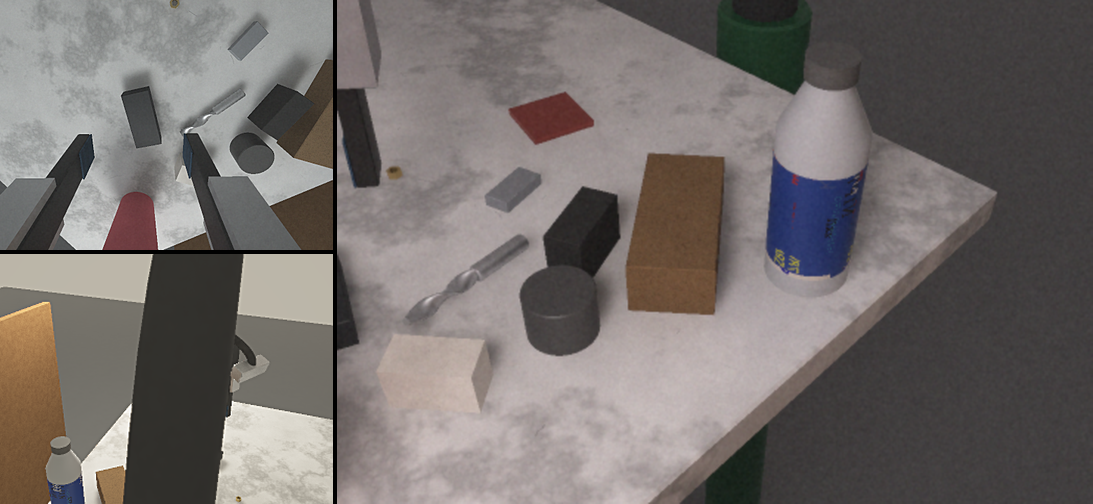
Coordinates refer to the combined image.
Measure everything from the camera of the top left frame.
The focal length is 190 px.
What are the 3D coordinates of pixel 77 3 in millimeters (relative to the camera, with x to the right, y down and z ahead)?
(-100, -138, 200)

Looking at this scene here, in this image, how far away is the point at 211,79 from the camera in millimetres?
244

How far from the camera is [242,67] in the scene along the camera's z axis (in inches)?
9.42

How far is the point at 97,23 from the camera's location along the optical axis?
0.210 meters

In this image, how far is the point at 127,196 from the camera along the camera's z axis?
0.309 meters

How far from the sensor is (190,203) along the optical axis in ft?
1.073

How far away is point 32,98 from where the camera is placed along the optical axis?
0.800ft

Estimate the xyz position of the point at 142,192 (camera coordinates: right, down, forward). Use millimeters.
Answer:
(-40, 106, 315)

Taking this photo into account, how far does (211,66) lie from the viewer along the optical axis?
237 millimetres

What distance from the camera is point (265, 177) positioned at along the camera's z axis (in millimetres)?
309

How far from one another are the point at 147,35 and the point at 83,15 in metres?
0.078

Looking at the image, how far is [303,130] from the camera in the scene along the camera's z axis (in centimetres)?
24.6

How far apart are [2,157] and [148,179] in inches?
9.04

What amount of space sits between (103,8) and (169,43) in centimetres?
8.4

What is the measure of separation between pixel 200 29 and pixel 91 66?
0.139m

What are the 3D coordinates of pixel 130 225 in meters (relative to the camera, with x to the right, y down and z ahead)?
(-0.048, 0.126, 0.253)
